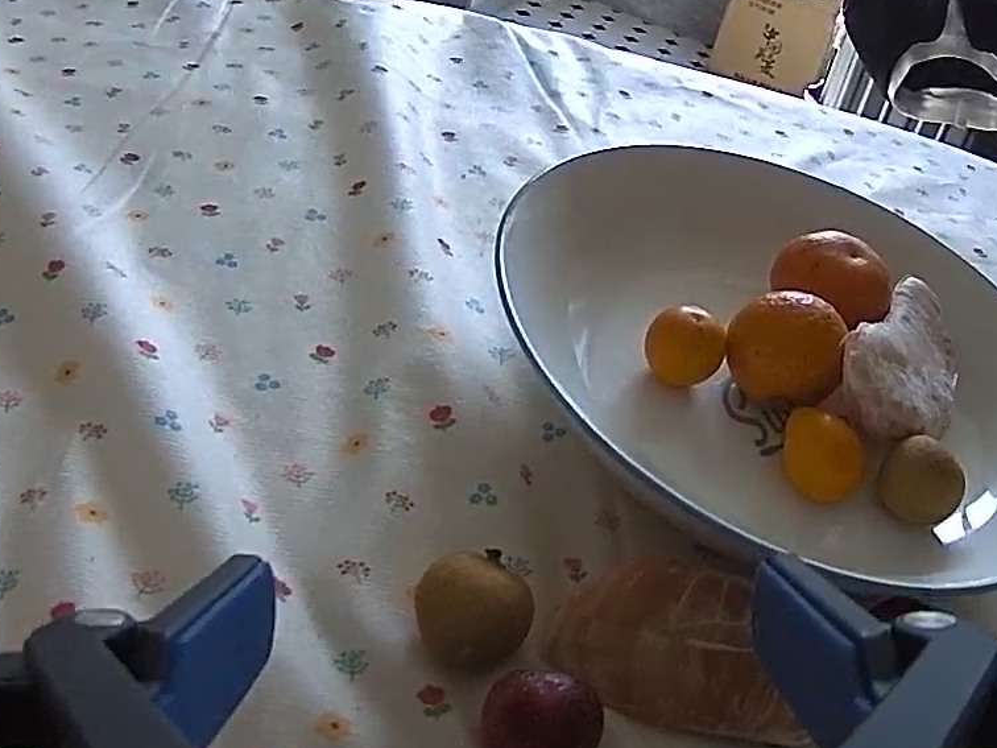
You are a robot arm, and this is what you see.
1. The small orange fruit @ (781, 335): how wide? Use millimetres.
35
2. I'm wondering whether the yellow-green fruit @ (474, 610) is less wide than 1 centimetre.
Nope.
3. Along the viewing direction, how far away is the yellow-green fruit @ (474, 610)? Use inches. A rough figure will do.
8
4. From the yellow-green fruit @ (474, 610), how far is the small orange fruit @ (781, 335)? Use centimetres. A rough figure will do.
13
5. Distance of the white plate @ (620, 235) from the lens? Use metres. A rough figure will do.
0.34
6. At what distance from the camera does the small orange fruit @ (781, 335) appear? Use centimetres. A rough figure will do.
29
